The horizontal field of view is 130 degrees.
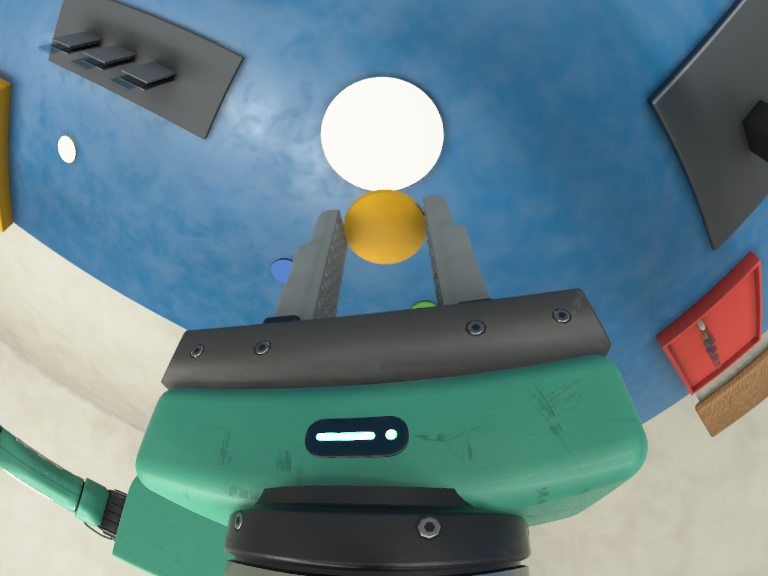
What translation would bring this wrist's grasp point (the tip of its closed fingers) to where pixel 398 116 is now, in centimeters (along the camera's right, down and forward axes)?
(1.4, -13.0, 13.2)

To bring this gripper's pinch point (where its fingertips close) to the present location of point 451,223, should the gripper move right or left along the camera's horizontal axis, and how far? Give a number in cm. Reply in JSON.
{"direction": "right", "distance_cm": 2.7}

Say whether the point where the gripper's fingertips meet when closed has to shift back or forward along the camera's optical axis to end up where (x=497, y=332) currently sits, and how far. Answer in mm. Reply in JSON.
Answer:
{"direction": "back", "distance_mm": 91}

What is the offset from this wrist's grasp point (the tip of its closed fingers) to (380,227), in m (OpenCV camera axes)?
(-0.002, 0.004, -0.002)

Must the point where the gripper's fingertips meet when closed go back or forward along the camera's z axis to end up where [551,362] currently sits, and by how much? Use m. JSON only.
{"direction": "back", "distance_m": 0.098}

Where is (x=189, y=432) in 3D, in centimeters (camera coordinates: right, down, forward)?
(-4.2, 3.1, 6.0)

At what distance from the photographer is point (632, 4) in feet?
0.623

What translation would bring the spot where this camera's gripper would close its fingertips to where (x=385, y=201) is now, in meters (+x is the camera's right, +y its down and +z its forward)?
(0.001, -0.007, -0.011)

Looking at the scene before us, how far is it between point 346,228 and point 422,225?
0.036m

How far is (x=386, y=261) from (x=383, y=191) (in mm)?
38

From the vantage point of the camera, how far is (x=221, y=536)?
1.431ft

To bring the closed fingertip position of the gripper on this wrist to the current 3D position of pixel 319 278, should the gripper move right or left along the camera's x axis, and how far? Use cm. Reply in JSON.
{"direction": "left", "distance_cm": 2.3}

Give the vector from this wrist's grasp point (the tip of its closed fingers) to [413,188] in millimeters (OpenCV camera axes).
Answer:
(32, -74, 191)

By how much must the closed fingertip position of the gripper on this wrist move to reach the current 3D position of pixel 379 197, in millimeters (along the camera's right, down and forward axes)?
(-2, -8, -12)

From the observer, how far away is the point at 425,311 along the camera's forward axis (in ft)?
0.258

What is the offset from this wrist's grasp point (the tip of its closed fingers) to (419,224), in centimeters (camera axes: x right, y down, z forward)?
(1.7, 0.3, -0.3)

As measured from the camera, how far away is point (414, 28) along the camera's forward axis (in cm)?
24.2

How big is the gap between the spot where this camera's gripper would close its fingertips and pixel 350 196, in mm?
212

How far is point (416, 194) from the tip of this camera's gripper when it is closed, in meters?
0.210

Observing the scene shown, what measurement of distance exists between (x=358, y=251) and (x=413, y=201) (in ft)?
0.125
